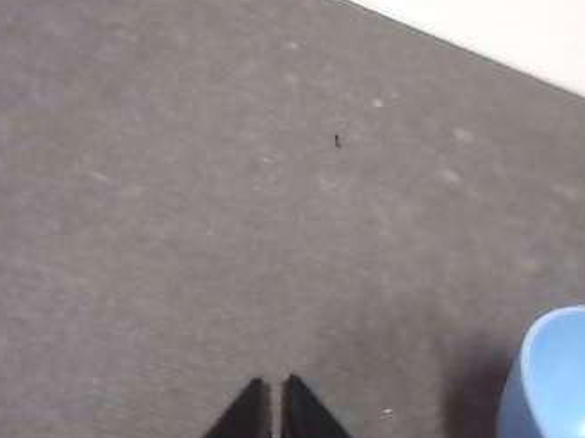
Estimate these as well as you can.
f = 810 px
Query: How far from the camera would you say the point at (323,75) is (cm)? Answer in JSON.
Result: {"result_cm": 54.9}
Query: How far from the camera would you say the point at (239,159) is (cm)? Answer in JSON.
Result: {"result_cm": 41.6}
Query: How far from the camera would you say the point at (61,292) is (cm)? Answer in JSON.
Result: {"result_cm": 29.0}
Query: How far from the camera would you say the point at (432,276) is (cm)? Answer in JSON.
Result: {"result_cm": 39.8}
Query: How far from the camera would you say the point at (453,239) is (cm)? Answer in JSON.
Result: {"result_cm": 43.7}
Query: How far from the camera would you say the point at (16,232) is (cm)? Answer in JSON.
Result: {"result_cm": 30.7}
